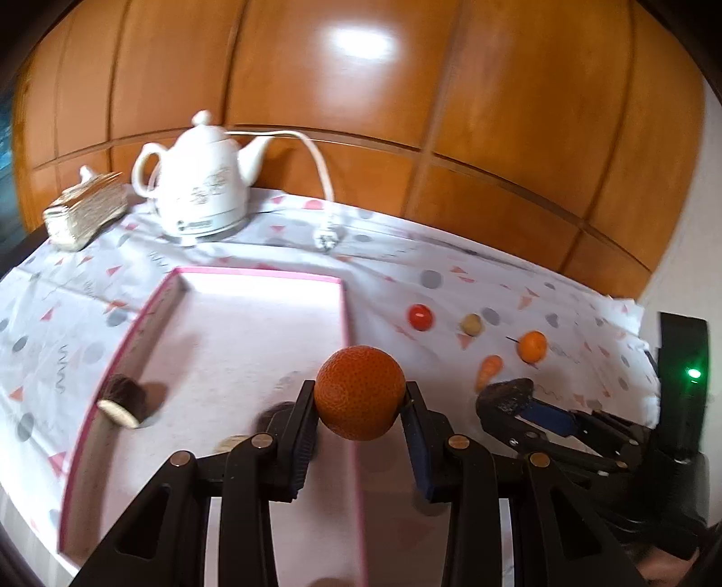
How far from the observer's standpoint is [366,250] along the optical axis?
41.1 centimetres

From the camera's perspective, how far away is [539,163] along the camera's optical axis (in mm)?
377

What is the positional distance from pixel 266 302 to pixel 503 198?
45.3cm

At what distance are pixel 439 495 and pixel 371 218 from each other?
45.3 centimetres

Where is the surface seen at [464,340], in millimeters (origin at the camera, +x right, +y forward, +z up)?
(124, 307, -31)

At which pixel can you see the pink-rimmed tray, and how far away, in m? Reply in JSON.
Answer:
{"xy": [262, 272], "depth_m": 0.273}

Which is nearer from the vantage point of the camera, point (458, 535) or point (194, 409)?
point (458, 535)

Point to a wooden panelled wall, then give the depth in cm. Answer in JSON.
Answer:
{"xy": [406, 113], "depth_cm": 36.7}

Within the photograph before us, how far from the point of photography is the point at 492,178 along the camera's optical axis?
1.376 ft

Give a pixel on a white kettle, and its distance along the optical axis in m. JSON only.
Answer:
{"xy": [203, 180], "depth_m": 0.301}

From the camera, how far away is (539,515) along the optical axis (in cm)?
4.2

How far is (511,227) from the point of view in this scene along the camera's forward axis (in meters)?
0.469

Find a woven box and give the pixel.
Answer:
[86, 212]

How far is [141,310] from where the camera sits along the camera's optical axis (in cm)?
19.5

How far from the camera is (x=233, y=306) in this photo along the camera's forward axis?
0.265m

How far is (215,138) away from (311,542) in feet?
1.506

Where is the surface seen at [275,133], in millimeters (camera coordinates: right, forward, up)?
(-143, 390, 313)

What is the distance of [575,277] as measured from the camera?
1.664ft

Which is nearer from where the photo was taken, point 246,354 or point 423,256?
point 246,354

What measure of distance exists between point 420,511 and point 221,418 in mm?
155

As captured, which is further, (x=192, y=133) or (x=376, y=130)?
(x=376, y=130)
